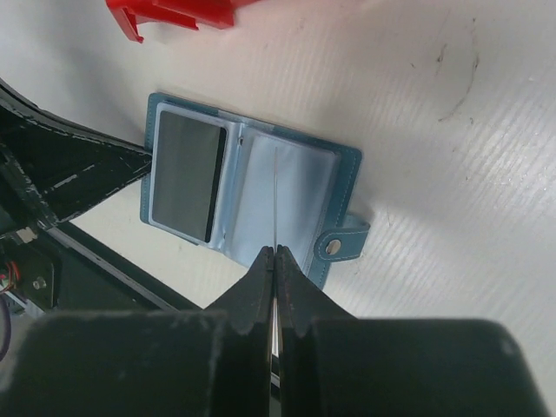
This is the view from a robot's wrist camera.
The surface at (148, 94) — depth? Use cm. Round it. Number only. 26
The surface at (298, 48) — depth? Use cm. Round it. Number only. 20
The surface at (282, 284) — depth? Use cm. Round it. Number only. 10
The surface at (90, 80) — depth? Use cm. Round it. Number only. 28
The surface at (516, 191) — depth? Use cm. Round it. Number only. 17
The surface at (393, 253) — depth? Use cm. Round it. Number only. 21
